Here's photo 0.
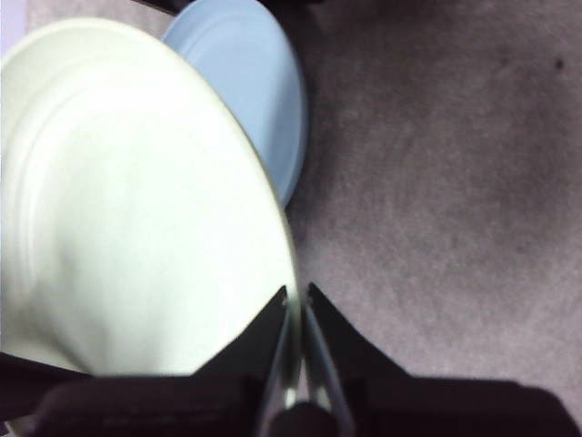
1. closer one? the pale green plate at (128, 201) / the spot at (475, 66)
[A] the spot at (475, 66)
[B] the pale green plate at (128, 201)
[B] the pale green plate at (128, 201)
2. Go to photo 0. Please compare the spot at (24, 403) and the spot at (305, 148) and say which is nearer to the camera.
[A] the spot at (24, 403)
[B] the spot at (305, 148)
[A] the spot at (24, 403)
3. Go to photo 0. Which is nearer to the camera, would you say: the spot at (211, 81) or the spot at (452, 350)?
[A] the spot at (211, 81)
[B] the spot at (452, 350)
[B] the spot at (452, 350)
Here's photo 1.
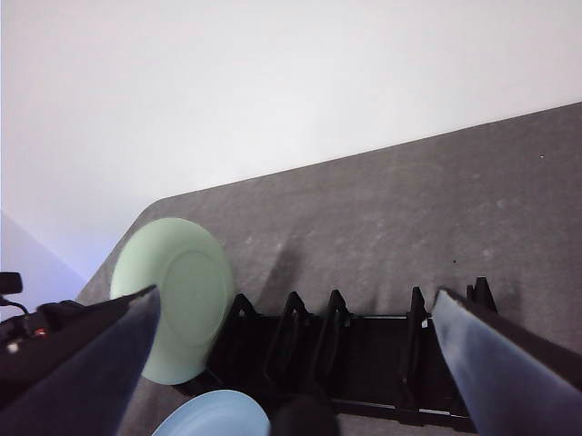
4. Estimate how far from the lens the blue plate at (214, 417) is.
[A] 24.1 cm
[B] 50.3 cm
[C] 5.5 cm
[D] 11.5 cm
[B] 50.3 cm
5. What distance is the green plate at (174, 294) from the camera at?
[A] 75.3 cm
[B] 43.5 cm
[B] 43.5 cm
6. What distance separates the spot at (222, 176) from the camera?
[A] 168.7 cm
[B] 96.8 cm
[B] 96.8 cm
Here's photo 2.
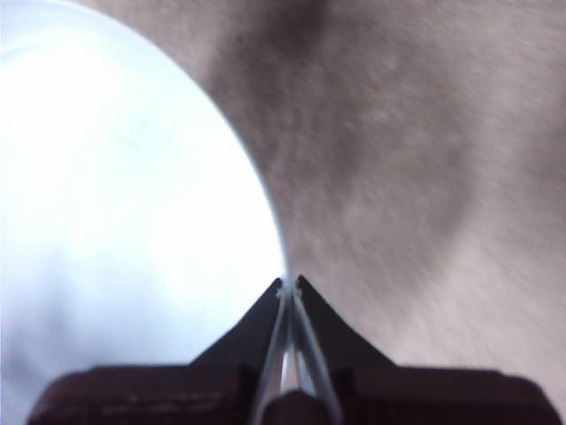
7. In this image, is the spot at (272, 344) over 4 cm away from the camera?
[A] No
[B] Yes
[B] Yes
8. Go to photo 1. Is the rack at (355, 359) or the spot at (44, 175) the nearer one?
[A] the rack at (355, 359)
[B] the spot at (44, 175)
[A] the rack at (355, 359)
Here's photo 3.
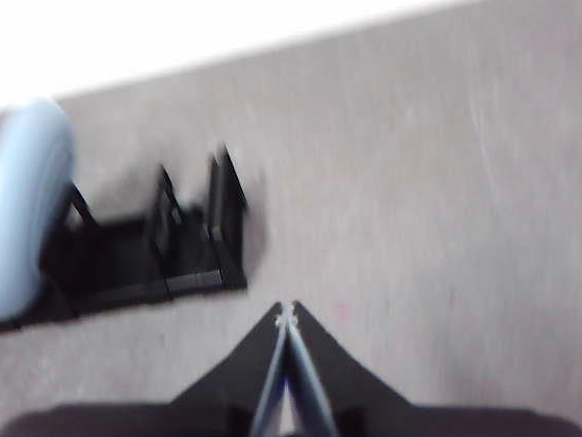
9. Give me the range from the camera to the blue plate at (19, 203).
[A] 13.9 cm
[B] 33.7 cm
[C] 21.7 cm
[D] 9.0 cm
[B] 33.7 cm
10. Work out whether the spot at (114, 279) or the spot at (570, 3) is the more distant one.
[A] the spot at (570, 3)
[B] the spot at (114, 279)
[A] the spot at (570, 3)
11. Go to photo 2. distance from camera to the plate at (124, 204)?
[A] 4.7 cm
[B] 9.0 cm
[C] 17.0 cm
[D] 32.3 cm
[C] 17.0 cm
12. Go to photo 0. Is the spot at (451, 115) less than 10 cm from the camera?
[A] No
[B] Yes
[A] No
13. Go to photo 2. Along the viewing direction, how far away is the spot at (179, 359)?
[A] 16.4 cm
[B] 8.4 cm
[A] 16.4 cm
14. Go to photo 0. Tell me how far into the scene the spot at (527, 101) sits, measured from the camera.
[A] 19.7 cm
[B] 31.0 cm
[A] 19.7 cm
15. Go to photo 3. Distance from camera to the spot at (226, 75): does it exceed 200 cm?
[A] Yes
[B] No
[B] No
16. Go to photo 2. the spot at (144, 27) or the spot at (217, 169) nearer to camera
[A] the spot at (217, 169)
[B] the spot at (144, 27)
[A] the spot at (217, 169)
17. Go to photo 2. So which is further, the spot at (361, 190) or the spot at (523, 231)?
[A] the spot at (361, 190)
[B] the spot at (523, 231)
[A] the spot at (361, 190)
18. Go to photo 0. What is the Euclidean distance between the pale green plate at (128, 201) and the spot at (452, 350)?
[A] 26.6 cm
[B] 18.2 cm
[B] 18.2 cm
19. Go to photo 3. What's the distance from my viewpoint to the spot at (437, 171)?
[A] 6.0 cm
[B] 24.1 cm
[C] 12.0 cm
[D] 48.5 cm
[D] 48.5 cm
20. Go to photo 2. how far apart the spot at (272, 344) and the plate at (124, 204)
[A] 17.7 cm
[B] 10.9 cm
[B] 10.9 cm
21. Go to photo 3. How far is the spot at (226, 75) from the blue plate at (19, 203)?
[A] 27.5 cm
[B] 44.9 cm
[B] 44.9 cm
